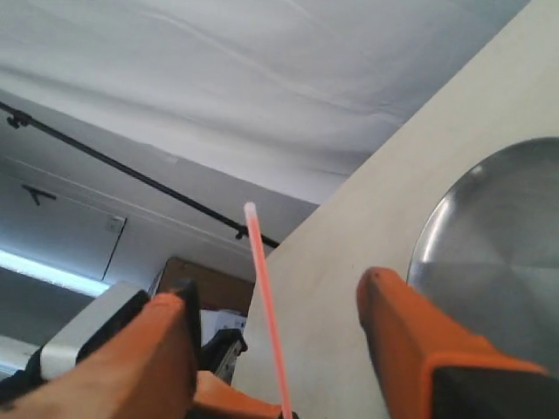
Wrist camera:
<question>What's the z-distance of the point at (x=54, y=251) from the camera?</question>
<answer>236 cm.</answer>
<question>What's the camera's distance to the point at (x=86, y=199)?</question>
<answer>189 cm.</answer>
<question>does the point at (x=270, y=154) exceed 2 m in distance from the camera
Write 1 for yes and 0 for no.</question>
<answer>0</answer>
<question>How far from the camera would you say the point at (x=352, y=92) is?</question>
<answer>82 cm.</answer>
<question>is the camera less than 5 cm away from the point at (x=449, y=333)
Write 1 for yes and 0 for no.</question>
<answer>0</answer>
